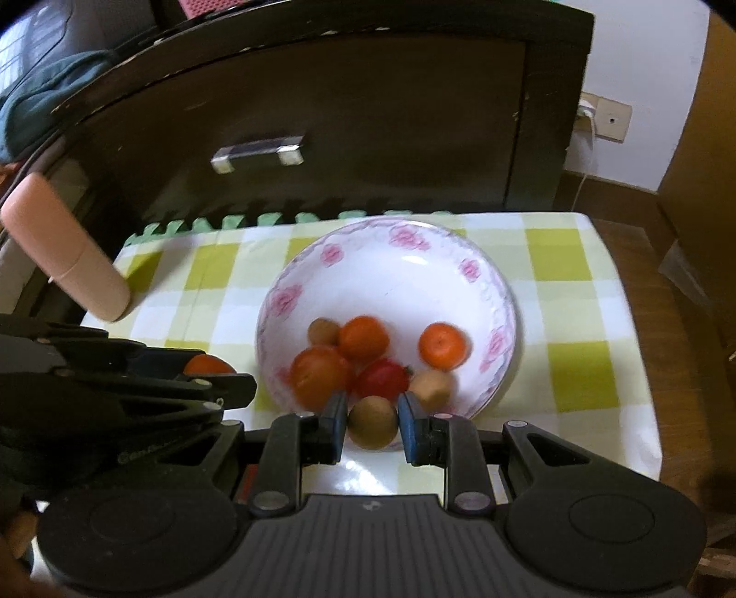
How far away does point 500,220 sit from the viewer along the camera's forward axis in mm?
292

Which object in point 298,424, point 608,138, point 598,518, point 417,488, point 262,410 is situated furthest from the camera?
point 608,138

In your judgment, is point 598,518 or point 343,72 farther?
point 343,72

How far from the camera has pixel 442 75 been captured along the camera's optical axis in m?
0.201

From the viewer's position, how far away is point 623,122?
0.465 metres

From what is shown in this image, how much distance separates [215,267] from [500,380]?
0.926 feet

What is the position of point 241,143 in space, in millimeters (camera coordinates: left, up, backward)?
(119, 164, -274)

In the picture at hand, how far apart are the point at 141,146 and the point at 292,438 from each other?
0.365m

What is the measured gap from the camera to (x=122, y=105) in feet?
0.739

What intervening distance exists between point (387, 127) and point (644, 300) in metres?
0.646

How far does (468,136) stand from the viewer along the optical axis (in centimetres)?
24.3

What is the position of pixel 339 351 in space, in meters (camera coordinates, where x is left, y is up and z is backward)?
(0.021, -0.022, -0.230)

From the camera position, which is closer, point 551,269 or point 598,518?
point 598,518

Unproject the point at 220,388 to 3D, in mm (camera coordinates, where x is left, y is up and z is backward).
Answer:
(65, -30, -138)

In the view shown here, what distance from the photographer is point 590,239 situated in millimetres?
266

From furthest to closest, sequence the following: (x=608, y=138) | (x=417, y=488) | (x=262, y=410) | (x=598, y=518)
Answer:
(x=608, y=138)
(x=262, y=410)
(x=417, y=488)
(x=598, y=518)

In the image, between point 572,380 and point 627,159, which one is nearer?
point 572,380

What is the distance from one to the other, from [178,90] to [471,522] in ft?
1.145

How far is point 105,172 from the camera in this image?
302mm

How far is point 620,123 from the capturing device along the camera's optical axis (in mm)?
468

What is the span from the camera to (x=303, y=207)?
33.6 centimetres

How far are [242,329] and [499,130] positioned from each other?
0.893 ft

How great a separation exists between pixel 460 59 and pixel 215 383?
10.02 inches
